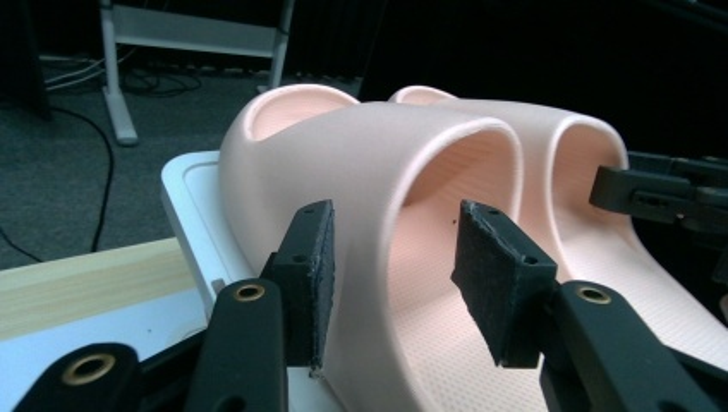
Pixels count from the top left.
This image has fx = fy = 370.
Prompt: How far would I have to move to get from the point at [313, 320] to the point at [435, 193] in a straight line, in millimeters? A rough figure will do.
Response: 127 millimeters

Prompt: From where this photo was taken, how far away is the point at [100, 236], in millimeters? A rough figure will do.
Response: 1109 millimeters

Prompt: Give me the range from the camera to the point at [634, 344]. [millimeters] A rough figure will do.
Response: 55 millimeters

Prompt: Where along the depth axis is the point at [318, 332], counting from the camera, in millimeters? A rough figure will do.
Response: 75 millimeters

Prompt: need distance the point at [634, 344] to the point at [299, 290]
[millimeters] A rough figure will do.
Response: 55 millimeters

